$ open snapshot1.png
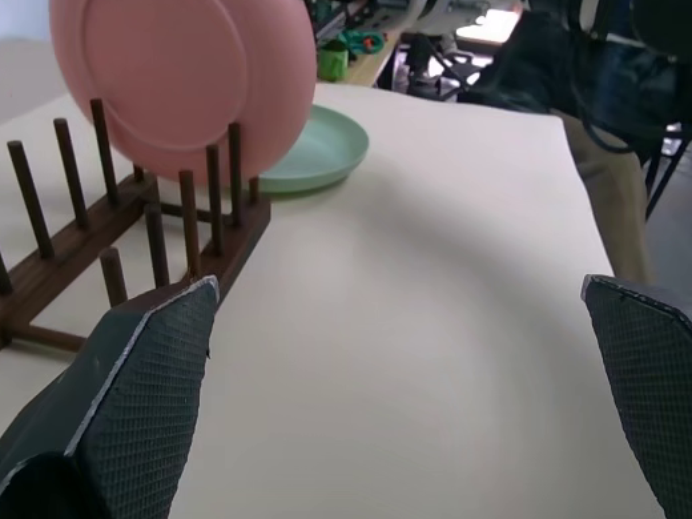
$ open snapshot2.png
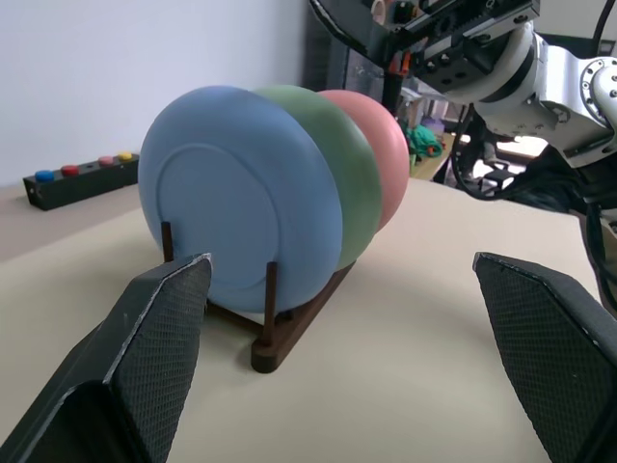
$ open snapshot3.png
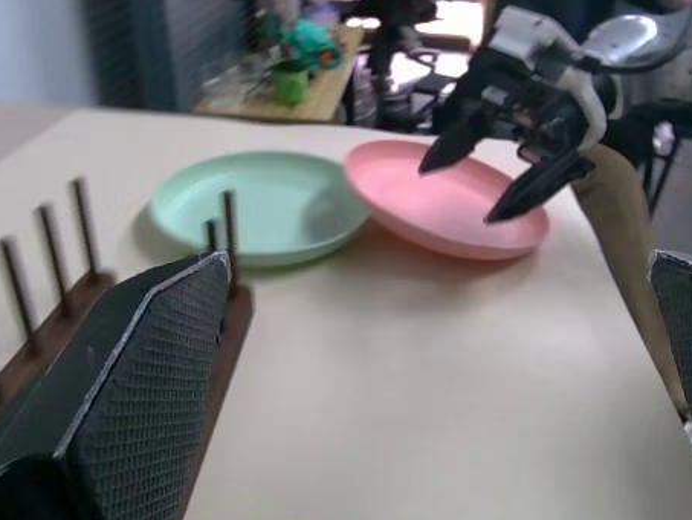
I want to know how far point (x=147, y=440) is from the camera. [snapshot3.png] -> Around 7 centimeters.
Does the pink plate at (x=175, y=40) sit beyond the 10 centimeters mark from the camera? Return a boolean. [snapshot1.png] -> True
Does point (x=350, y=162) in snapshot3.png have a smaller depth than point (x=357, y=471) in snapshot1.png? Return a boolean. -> False
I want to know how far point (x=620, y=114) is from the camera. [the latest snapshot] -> Around 42 centimeters.
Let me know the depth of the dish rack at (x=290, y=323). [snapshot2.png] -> Around 32 centimeters.
